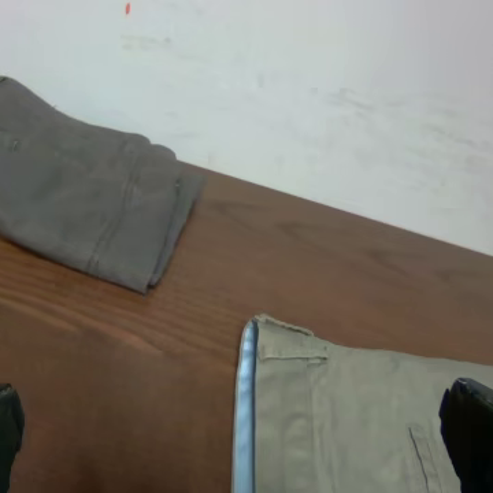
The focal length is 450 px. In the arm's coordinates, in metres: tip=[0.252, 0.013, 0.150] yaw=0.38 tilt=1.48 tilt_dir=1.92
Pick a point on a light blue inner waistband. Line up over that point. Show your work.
Light blue inner waistband: at (244, 411)
Spot straight below the gripper: below the image
Offset right in the image ≈ 0.056 m
Offset up in the image ≈ 0.126 m
Image right, in the arm's axes = (cos(yaw), sin(yaw)) = (cos(0.38), sin(0.38)) = (0.929, 0.371)
Image up, in the arm's axes = (-sin(yaw), cos(yaw)) = (-0.371, 0.929)
Move = offset right * image right + offset up * image up = 0.056 * (0.929, 0.371) + 0.126 * (-0.371, 0.929) = (0.005, 0.138) m
Goal = tip + move = (0.252, 0.013) + (0.005, 0.138) = (0.257, 0.151) m
Length of the move = sqrt(0.005^2 + 0.138^2) = 0.138 m
Already lined up (within 0.02 m)? 0.138 >= 0.02, so no
